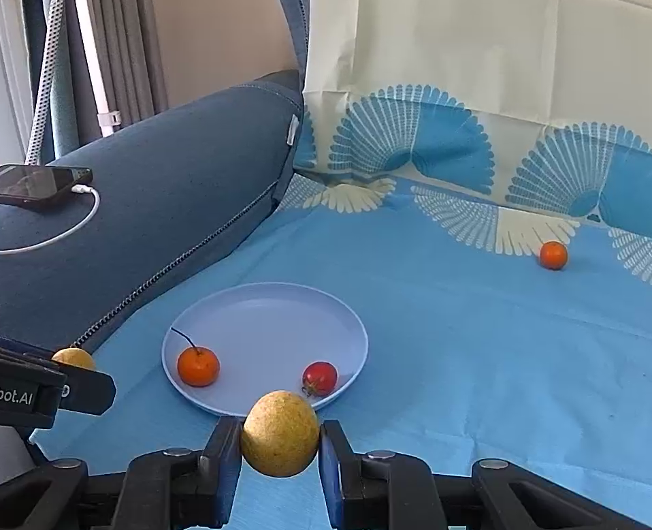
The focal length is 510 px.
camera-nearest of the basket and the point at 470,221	no basket in this image
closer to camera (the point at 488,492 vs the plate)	point at 488,492
